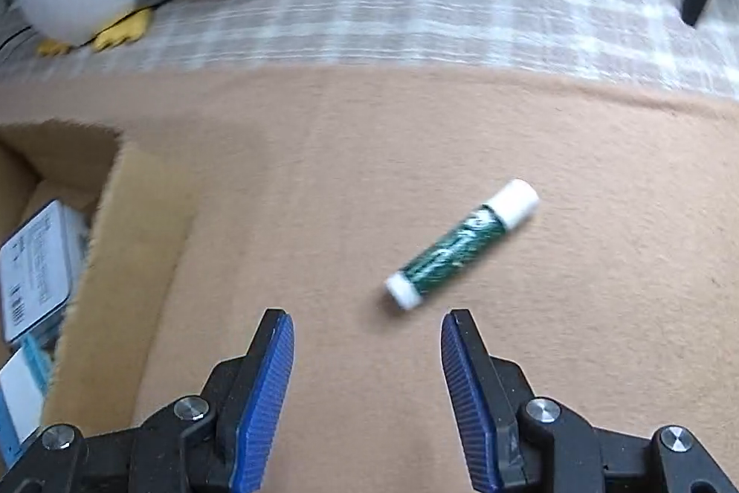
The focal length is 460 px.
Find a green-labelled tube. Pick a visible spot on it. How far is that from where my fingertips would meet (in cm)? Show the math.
Where the fingertips would meet: pixel (369, 329), depth ≈ 12.9 cm
Green-labelled tube: pixel (497, 216), depth ≈ 18.0 cm
Forward = object depth − fingertip depth = 18.0 − 12.9 = 5.1 cm
Right of the fingertips ≈ 5.2 cm
Down from the fingertips ≈ -3.1 cm
Straight-line distance = √(forward² + right² + down²) = √(5.1² + 5.2² + (-3.1)²) = 7.9 cm
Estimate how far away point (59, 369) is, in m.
0.139
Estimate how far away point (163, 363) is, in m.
0.201
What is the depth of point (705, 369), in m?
0.145
